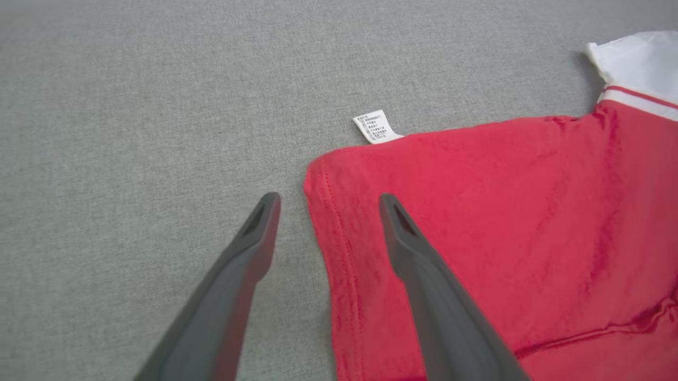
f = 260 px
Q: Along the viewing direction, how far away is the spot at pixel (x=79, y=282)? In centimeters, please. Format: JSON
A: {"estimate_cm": 15}
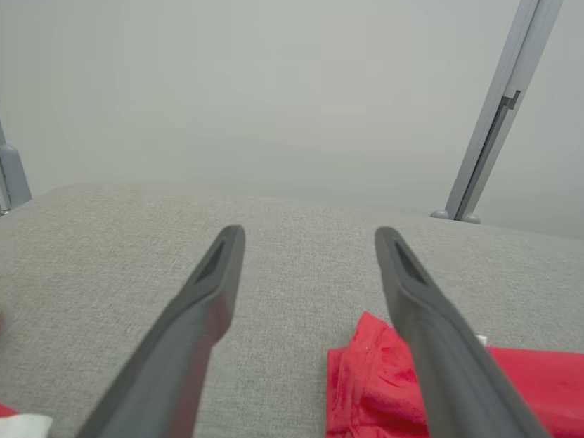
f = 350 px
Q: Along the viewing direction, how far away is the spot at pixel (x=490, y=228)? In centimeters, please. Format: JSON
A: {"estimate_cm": 42}
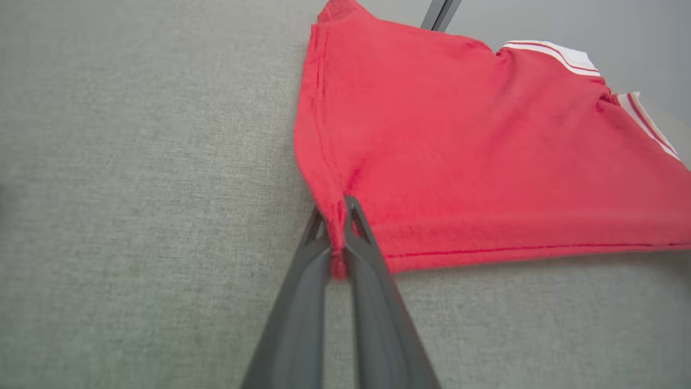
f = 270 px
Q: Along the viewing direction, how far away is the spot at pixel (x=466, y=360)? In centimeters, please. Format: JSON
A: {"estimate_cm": 13}
